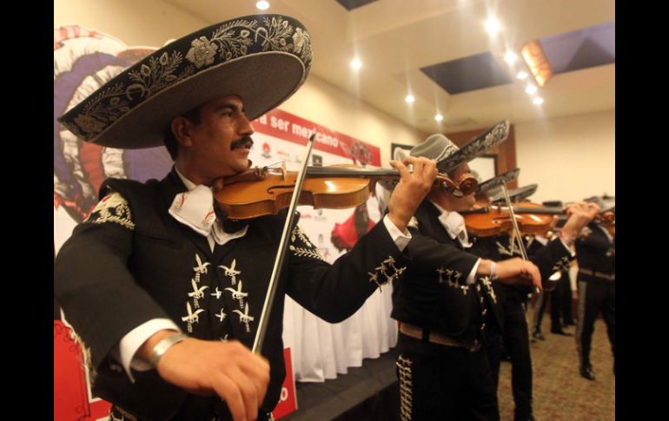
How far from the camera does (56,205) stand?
83.4 inches

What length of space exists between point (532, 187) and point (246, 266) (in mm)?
3721

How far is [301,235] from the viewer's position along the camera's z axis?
1.31 m

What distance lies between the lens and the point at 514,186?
304 inches

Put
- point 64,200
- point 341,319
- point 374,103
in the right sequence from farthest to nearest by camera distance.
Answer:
1. point 374,103
2. point 64,200
3. point 341,319

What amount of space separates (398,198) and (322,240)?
272cm

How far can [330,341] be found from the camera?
3.67m

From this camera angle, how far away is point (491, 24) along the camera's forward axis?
3.77 metres

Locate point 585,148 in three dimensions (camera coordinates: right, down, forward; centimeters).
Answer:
(449, -111, 750)

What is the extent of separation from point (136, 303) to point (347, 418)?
99.6 inches

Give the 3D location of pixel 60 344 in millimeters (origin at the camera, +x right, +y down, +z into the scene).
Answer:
(-1332, 650, 2033)

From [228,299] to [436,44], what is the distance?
12.8 ft

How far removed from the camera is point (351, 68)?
14.8 ft

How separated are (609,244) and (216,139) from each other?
413 centimetres

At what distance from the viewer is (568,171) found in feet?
25.1

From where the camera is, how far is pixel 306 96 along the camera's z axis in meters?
4.30

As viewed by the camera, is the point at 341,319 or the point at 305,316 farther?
the point at 305,316

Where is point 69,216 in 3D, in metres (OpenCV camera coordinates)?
(-1.38, 0.03, 2.17)

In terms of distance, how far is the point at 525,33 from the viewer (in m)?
4.07

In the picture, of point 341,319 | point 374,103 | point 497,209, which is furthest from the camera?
point 374,103

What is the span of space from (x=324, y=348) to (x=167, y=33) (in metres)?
2.78

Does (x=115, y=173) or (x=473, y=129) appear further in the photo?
(x=473, y=129)
